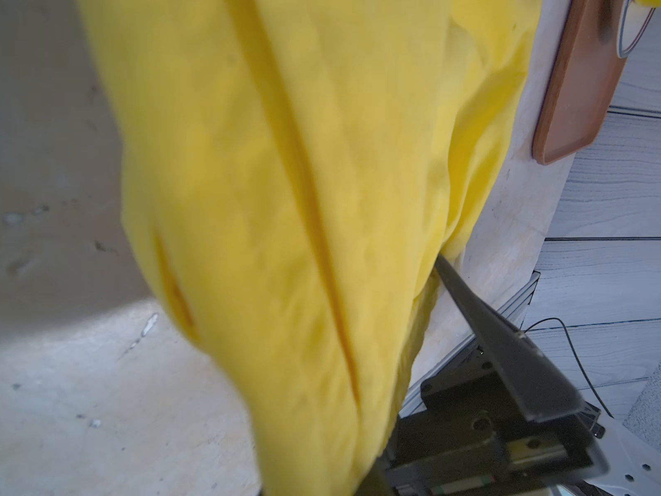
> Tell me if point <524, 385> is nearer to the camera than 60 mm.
No.
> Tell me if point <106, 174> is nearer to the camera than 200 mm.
Yes.
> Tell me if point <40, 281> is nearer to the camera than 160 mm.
Yes.
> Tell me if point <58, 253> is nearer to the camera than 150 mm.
Yes.
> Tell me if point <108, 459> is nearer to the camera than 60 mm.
No.
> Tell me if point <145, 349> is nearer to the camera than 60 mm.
No.
